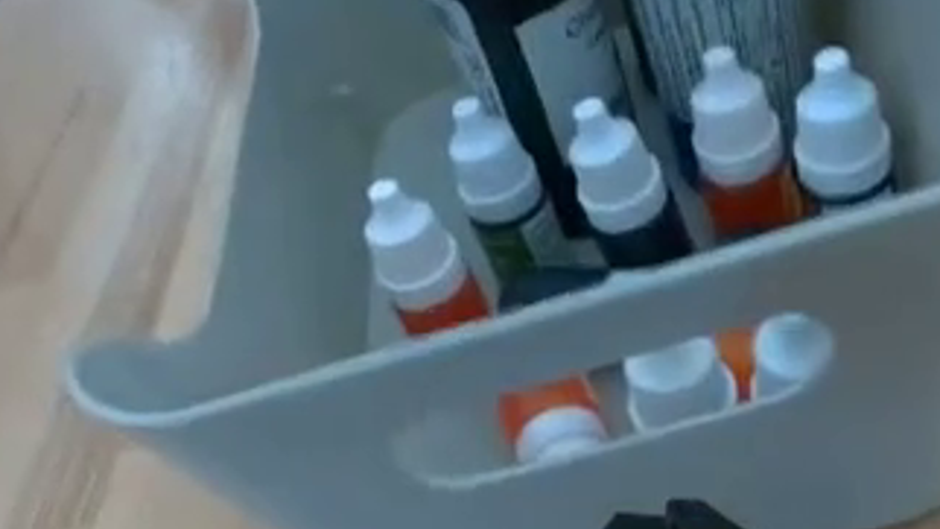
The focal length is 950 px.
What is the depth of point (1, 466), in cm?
24.4
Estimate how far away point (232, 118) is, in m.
0.32
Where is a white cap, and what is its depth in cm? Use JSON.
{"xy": [845, 138], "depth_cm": 17.2}
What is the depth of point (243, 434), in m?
0.12
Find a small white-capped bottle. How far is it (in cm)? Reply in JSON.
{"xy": [632, 208], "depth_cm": 18.9}
